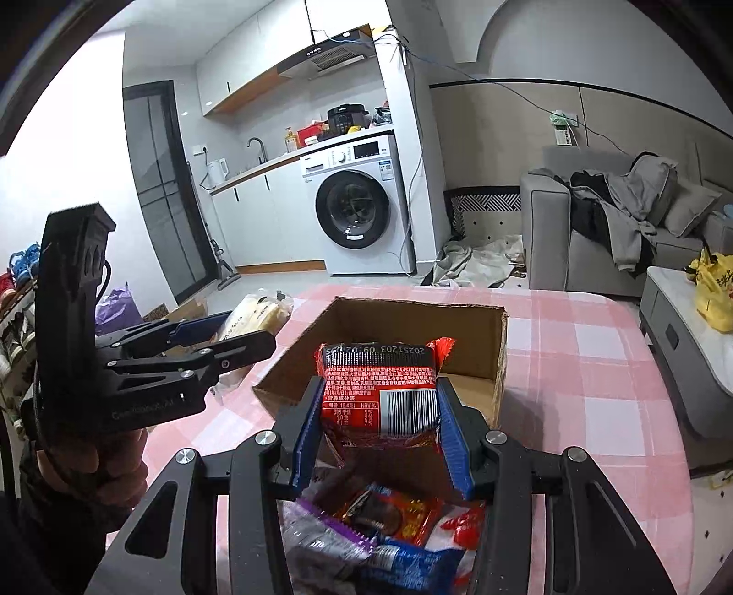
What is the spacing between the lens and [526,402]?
311 mm

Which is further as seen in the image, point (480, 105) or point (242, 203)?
point (242, 203)

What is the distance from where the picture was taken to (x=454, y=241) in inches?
83.77

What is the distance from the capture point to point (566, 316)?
0.431 metres

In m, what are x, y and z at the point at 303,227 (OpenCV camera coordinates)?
(-0.643, -0.745, 2.235)

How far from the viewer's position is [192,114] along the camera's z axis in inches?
74.66

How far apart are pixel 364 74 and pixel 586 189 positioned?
6.287ft

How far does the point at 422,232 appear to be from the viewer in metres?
1.878

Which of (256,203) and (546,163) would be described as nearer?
(546,163)

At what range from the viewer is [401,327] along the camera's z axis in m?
0.360

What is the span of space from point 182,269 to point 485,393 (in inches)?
119.35

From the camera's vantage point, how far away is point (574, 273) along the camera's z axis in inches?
47.62

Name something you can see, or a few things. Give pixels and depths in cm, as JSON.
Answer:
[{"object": "red snack packet", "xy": [380, 389], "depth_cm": 11.2}, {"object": "pink checked tablecloth", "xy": [596, 366], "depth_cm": 31.9}]

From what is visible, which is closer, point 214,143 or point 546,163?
point 546,163

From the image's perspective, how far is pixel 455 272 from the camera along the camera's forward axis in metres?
1.807

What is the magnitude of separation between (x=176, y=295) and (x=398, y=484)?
9.733ft

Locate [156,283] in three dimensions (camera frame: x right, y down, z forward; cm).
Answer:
(-154.8, -22.3, 149.5)

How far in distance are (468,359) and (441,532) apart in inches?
8.36
